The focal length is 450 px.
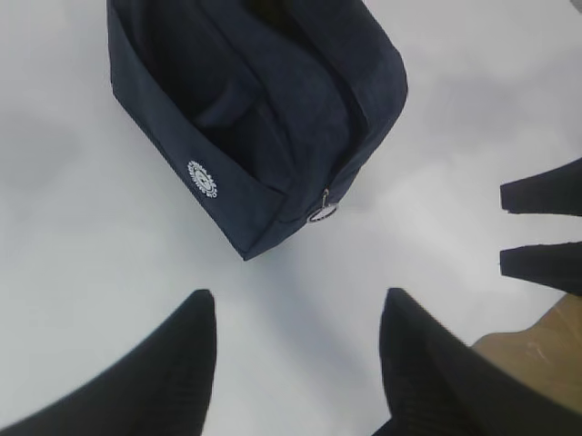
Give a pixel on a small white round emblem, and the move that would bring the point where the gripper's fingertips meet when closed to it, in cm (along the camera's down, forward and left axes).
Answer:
(202, 178), offset (-5.0, 20.3, 6.7)

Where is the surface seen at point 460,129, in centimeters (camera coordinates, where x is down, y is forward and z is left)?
(-8.5, 51.4, -19.4)

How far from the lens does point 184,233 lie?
1.348ft

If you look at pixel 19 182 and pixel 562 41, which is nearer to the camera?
pixel 19 182

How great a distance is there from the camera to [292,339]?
0.398 m

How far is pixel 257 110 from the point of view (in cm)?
25.0

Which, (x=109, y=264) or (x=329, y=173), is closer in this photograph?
(x=329, y=173)

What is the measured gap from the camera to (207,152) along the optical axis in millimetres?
292

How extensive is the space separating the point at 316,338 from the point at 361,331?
0.143 feet

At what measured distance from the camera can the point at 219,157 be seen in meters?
0.281

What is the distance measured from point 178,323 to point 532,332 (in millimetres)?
455

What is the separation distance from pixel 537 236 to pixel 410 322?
1.500ft

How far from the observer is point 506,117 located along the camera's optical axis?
1.752ft

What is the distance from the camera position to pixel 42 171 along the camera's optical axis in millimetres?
405

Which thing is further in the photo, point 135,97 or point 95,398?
point 135,97

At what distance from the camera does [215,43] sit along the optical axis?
25.6 cm

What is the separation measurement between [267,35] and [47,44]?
0.303 metres

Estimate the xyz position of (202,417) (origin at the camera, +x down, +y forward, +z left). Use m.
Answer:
(0.049, 0.103, 0.020)
